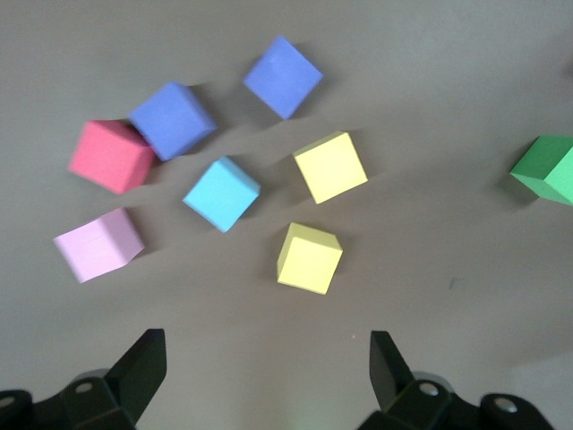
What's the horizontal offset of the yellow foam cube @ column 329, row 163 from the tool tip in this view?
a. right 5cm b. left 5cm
a. right 5cm
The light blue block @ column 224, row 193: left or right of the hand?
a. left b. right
a. left
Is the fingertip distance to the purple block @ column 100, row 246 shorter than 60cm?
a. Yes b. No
a. Yes
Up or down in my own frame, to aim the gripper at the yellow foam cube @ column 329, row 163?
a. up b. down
a. up
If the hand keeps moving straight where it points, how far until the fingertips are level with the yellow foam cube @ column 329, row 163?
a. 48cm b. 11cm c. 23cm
c. 23cm
